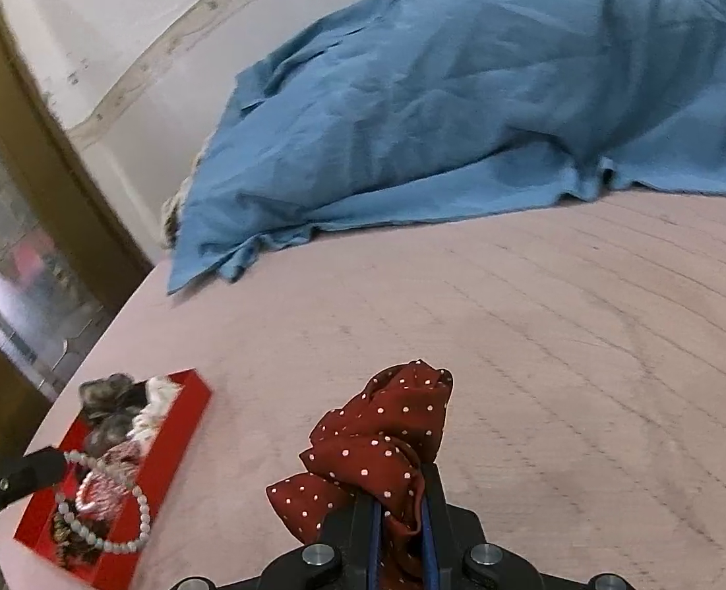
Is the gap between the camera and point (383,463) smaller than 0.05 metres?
no
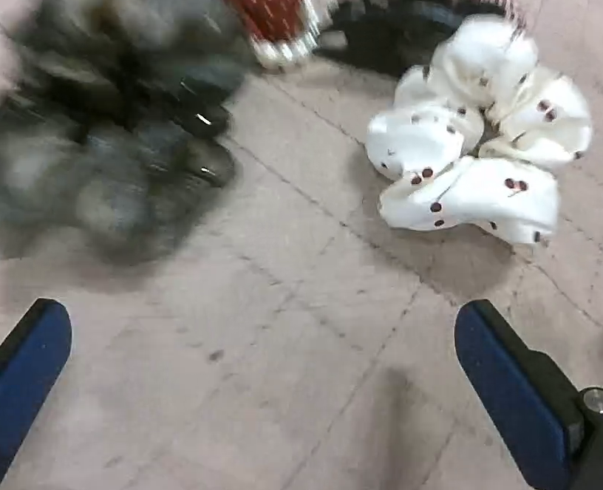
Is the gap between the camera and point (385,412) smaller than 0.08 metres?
no
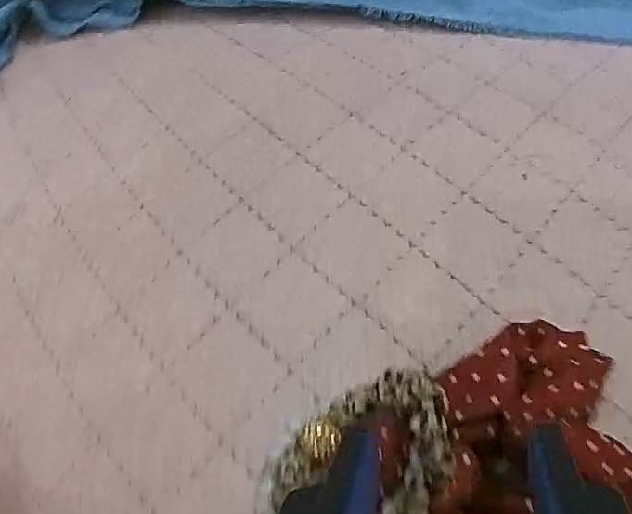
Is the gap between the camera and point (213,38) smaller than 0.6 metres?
yes
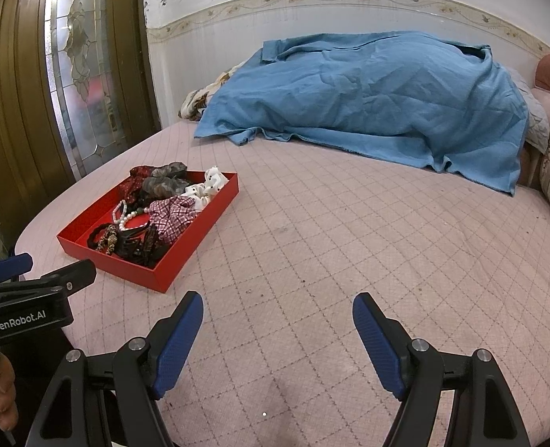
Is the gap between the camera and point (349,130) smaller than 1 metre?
yes
